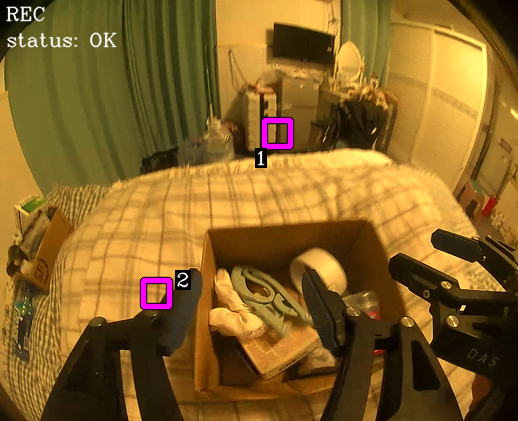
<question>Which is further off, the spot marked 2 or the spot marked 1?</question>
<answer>The spot marked 1 is farther.</answer>
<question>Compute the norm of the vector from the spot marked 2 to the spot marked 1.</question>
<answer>Just about 188.5 centimeters.</answer>
